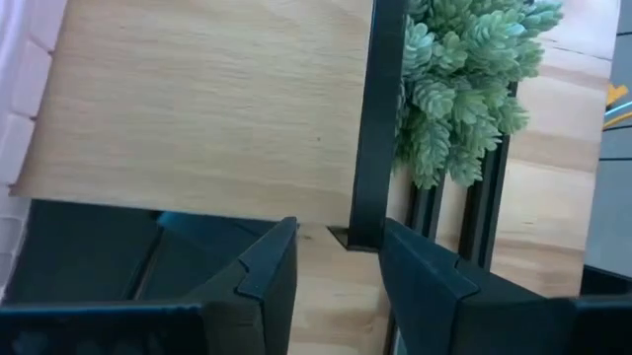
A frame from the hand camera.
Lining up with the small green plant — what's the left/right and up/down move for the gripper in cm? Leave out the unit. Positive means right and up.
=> (+6.8, +5.9)
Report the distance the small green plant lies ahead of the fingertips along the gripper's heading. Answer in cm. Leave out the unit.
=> 7.5
